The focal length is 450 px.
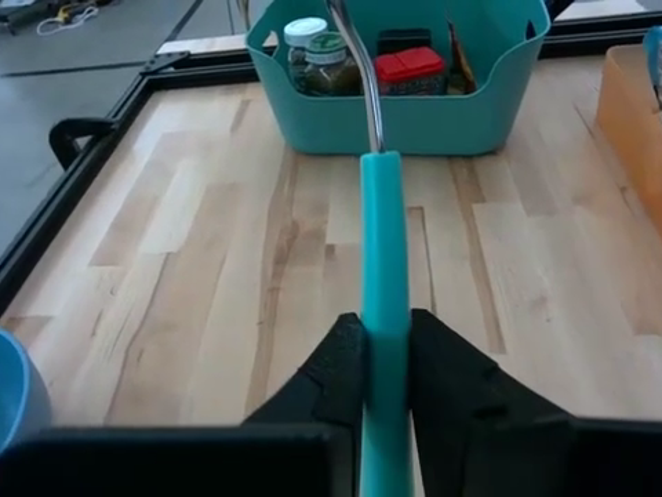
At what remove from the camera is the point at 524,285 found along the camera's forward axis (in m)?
0.333

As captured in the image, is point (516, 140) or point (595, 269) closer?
point (595, 269)

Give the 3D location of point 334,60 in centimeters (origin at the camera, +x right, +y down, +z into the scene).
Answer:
(0.3, -17.8, 42.4)

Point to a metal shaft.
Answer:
[373, 83]

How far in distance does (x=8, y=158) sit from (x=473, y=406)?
3060 millimetres

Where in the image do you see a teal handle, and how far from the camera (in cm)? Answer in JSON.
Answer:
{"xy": [385, 325], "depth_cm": 9.2}

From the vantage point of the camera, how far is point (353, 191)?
43.5cm

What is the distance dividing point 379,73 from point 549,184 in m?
0.190

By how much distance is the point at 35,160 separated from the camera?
7.993ft

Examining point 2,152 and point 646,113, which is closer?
point 646,113

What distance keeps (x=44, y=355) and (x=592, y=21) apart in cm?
73.6

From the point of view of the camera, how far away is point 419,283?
34.6 cm

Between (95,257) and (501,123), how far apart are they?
398 mm

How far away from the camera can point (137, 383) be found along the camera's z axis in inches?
12.37

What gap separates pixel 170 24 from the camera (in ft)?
11.918

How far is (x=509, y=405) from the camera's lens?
0.203ft

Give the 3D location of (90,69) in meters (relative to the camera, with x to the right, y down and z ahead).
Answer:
(-1.716, -1.274, 3.201)

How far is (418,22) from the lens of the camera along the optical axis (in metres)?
0.506

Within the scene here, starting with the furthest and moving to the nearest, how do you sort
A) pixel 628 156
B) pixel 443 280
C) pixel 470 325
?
1. pixel 628 156
2. pixel 443 280
3. pixel 470 325
